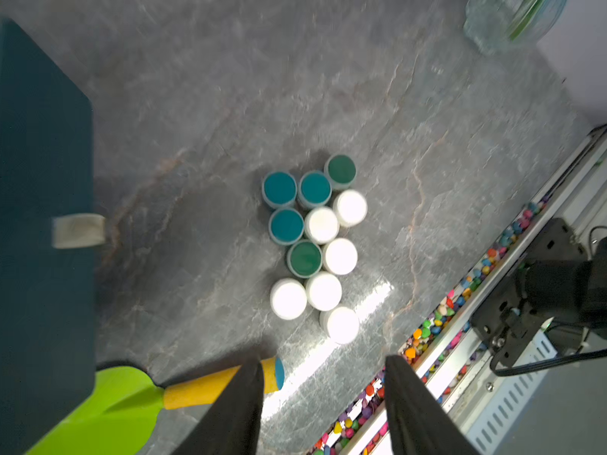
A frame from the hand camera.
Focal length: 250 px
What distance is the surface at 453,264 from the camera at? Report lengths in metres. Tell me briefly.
0.297 meters.
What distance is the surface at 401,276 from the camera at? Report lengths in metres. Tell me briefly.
0.286 meters.
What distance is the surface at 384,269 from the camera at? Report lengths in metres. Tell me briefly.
0.284 meters.
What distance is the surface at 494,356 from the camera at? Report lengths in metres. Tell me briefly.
0.279 meters.
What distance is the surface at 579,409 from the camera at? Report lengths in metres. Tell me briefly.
0.298 meters.
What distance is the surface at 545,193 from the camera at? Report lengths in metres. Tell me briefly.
0.332 meters.
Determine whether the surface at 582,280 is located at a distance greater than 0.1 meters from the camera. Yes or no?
yes
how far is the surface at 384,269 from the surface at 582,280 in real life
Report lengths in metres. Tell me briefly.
I'd say 0.183 meters.
